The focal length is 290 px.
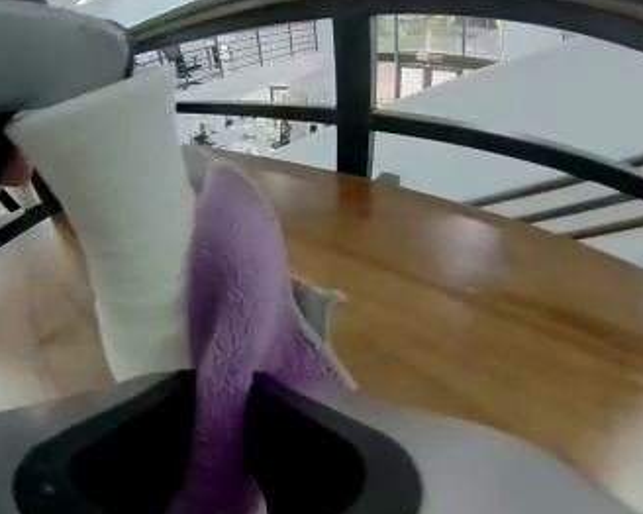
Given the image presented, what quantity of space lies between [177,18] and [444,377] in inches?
28.78

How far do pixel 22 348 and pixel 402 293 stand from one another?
0.374 m

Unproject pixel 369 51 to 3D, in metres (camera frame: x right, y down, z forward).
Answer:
(0.090, -0.300, 0.403)

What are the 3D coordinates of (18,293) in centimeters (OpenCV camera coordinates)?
(-36.0, 5.6, 23.6)

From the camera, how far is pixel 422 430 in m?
0.074

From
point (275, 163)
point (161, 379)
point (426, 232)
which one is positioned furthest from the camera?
point (275, 163)

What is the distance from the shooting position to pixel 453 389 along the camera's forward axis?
21.4 cm

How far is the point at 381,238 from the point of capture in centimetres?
33.5

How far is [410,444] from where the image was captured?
0.224 feet

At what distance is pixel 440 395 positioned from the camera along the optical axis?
0.210 m

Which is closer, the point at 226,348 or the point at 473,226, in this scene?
the point at 226,348

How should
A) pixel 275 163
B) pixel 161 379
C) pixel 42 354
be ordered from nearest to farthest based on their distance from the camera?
pixel 161 379 → pixel 42 354 → pixel 275 163

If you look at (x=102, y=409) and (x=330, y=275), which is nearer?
(x=102, y=409)

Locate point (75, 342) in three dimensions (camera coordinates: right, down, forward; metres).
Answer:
(-0.222, 0.088, 0.209)

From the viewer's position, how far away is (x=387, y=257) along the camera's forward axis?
312 mm

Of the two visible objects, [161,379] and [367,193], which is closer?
[161,379]

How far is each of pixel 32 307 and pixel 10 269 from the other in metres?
0.120

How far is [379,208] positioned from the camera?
38.0 cm

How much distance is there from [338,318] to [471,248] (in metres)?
0.173

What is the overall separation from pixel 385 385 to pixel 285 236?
0.615 feet

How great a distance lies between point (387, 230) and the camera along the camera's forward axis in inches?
13.62

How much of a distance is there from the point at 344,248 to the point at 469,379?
0.168m

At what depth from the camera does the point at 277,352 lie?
4.28 inches
